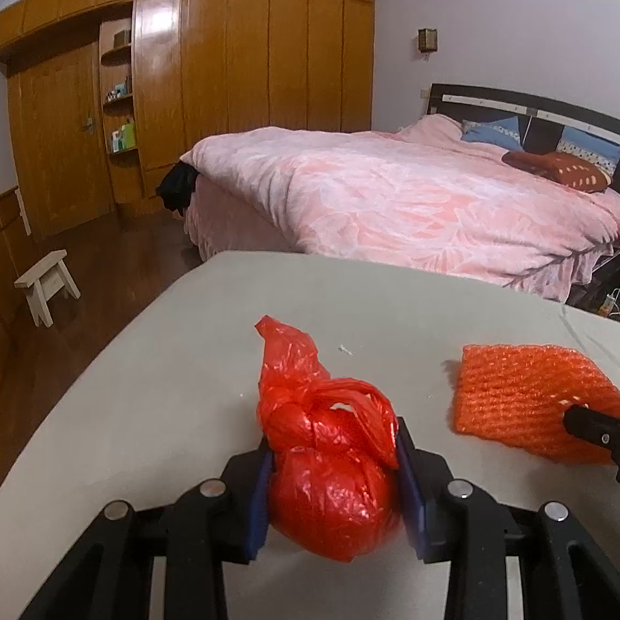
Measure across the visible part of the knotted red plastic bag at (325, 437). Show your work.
Actual size: about 3.9 cm
Opposite edges: (267, 439), (395, 436)
Size in pixels = sqrt((395 - 267)^2 + (439 - 436)^2) = 128 px
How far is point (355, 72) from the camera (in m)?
2.463
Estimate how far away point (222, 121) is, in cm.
219.7
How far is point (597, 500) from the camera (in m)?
0.134
